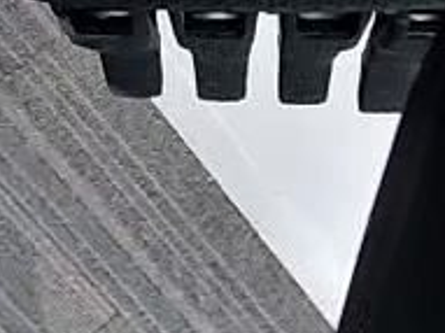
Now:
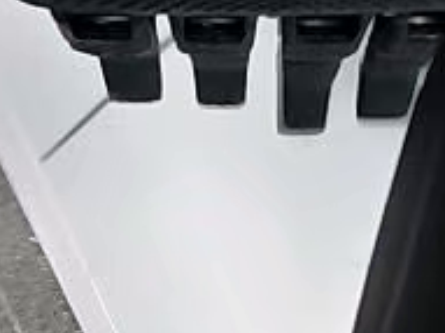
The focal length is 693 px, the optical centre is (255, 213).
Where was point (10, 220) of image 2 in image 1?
hidden
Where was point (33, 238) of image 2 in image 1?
hidden
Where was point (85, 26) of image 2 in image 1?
on the gripper
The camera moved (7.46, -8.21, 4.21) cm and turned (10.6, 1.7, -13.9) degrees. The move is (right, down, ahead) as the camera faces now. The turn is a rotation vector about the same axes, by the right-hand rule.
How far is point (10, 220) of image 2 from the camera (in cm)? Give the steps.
Match in image 1: hidden, so can't triangulate
Depth by eye ~ 60.1 cm
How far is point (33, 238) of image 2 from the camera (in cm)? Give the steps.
Match in image 1: hidden, so can't triangulate
Depth by eye ~ 60.5 cm
